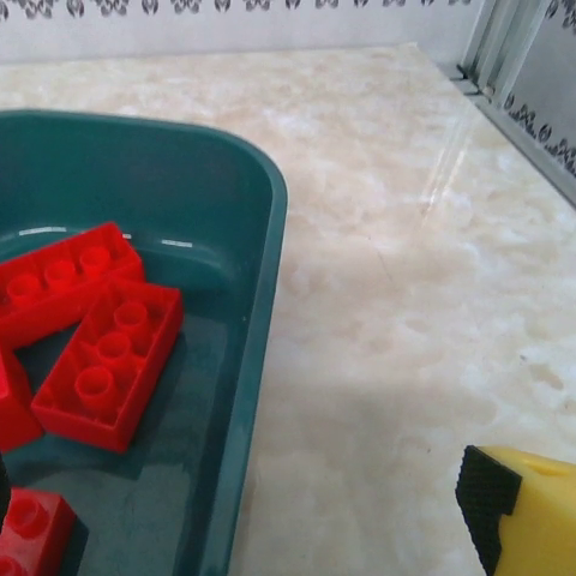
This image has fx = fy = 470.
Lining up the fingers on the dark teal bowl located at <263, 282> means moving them 0.9 centimeters right and 1.4 centimeters up.
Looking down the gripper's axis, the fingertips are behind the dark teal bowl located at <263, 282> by 6.0 centimeters.
